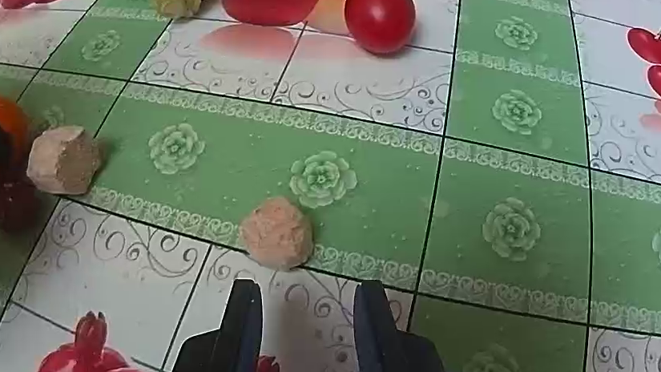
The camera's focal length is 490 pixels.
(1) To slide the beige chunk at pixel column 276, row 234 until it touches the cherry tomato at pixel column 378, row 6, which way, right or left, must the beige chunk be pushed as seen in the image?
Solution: right
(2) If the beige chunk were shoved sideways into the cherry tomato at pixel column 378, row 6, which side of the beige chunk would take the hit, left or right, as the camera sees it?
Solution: right
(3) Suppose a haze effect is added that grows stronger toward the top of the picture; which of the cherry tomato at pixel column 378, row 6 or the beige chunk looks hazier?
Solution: the cherry tomato
